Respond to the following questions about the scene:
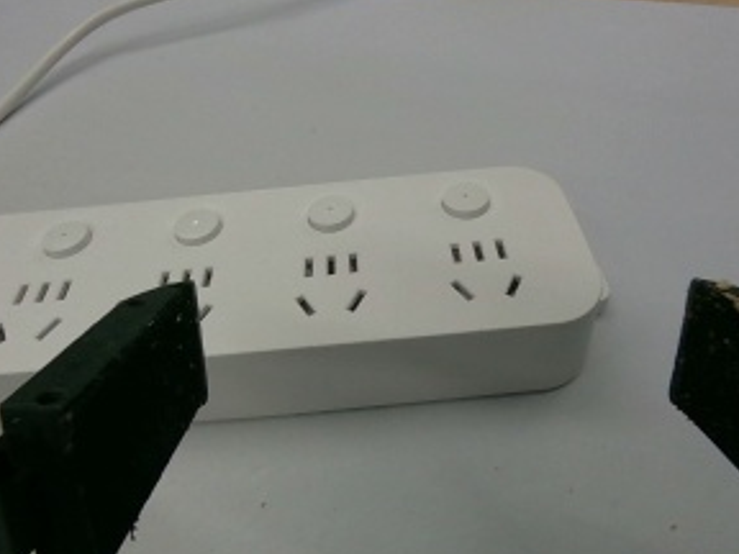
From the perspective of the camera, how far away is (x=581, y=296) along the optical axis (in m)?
0.144

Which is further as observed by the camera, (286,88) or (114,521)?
(286,88)

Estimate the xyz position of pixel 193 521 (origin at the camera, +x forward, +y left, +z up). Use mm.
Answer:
(143, 45, -63)

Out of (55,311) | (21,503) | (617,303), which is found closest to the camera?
(21,503)

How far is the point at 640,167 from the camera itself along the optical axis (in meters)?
0.226

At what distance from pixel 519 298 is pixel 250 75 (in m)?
0.231

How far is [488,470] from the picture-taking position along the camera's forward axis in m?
0.145

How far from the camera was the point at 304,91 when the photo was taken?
296 mm

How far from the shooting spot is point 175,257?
0.168 meters

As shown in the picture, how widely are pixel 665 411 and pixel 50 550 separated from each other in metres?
0.147

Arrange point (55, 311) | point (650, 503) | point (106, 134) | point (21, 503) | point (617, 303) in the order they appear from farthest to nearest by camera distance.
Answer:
point (106, 134)
point (617, 303)
point (55, 311)
point (650, 503)
point (21, 503)

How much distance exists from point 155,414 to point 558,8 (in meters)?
0.357

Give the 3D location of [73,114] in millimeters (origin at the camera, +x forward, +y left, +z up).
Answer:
(300, 157, 87)

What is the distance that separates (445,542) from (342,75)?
0.246 m

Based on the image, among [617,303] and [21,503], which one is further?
[617,303]

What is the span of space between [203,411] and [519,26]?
0.956 feet

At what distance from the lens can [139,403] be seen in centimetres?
7.7

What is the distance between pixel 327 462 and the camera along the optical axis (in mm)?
151

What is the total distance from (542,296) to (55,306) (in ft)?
0.439

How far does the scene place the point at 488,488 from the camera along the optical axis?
142mm

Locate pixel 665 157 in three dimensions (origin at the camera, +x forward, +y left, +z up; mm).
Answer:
(229, -124, 50)

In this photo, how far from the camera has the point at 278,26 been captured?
0.359 meters
